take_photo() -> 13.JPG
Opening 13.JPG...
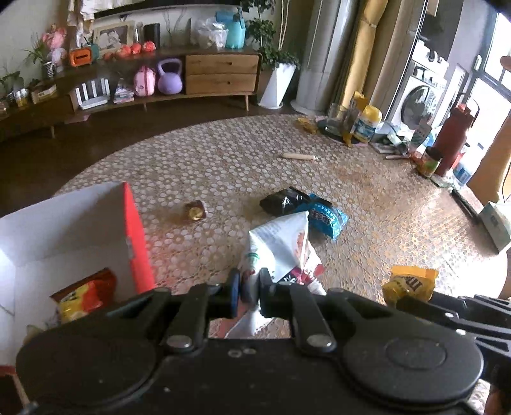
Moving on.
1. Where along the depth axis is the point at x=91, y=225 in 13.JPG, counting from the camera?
0.300 metres
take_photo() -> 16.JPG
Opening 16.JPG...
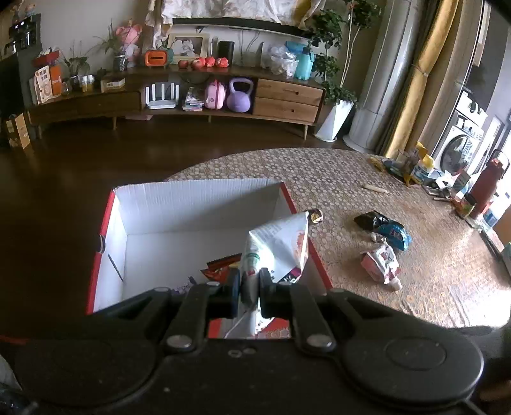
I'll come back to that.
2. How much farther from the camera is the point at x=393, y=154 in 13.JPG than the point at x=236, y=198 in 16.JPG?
0.230 metres
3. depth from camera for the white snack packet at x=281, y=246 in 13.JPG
0.190 metres
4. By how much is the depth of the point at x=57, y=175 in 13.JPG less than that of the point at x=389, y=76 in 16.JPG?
0.274 metres
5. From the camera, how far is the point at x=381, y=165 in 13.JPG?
0.580 metres
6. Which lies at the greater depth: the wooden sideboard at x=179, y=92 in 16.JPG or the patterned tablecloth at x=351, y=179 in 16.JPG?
The wooden sideboard
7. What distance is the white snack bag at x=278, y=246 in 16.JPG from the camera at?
0.189 metres
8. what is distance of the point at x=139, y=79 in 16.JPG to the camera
1.454 metres
